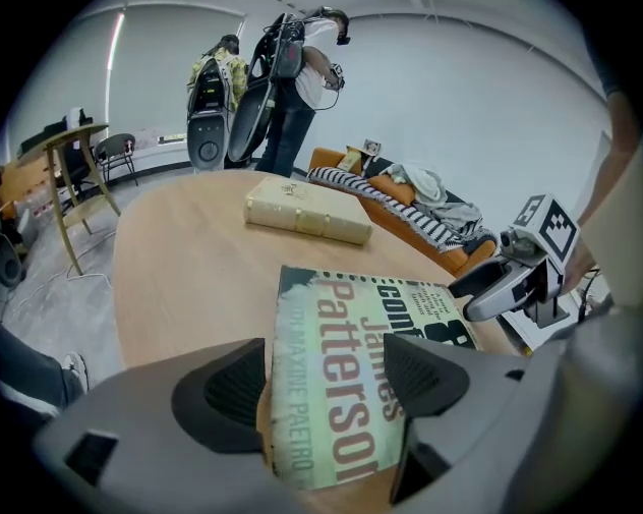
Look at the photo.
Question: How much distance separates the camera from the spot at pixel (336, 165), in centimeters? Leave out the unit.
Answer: 153.4

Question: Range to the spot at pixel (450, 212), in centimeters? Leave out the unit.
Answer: 104.6

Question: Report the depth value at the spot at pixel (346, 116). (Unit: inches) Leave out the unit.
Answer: 61.0

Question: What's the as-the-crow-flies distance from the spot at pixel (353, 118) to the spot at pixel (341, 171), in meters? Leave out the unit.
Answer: 0.966

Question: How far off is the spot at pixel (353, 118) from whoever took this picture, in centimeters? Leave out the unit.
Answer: 150.8

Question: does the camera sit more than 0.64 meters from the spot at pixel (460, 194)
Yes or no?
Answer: yes

